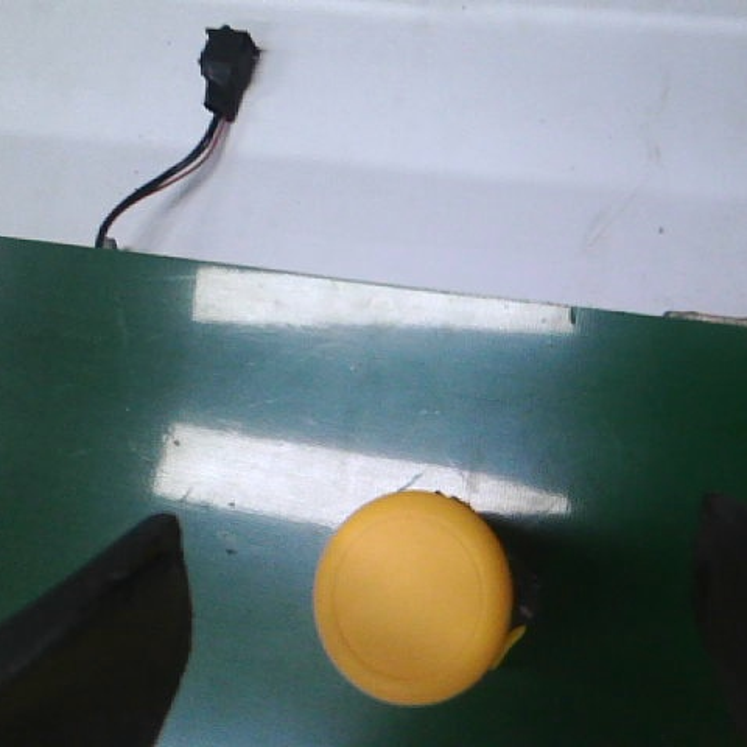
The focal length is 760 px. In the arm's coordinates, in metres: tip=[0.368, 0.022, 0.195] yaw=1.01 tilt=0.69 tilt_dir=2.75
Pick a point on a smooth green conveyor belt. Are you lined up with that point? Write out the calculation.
Smooth green conveyor belt: at (128, 375)
Going straight down, the gripper lands at: (468, 572)
Offset right in the image ~ -0.115 m
Offset up in the image ~ 0.067 m
Image right, in the arm's axes = (cos(yaw), sin(yaw)) = (cos(1.01), sin(1.01)) = (0.532, 0.847)
Image up, in the arm's axes = (-sin(yaw), cos(yaw)) = (-0.847, 0.532)
Move = offset right * image right + offset up * image up = -0.115 * (0.532, 0.847) + 0.067 * (-0.847, 0.532) = (-0.118, -0.062) m
Target = tip + move = (0.368, 0.022) + (-0.118, -0.062) = (0.250, -0.040) m
Length of the move = sqrt((-0.118)**2 + (-0.062)**2) = 0.133 m
Lined up (within 0.02 m)? 0.133 >= 0.02, so no
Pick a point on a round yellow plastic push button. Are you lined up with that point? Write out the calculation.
Round yellow plastic push button: at (414, 595)
Going straight down, the gripper lands at: (468, 572)
Offset right in the image ~ -0.010 m
Offset up in the image ~ -0.003 m
Image right, in the arm's axes = (cos(yaw), sin(yaw)) = (cos(1.01), sin(1.01)) = (0.532, 0.847)
Image up, in the arm's axes = (-sin(yaw), cos(yaw)) = (-0.847, 0.532)
Move = offset right * image right + offset up * image up = -0.010 * (0.532, 0.847) + (-0.003) * (-0.847, 0.532) = (-0.003, -0.010) m
Target = tip + move = (0.368, 0.022) + (-0.003, -0.010) = (0.365, 0.012) m
Length of the move = sqrt((-0.003)**2 + (-0.010)**2) = 0.010 m
Lined up (within 0.02 m)? 0.010 < 0.02, so yes
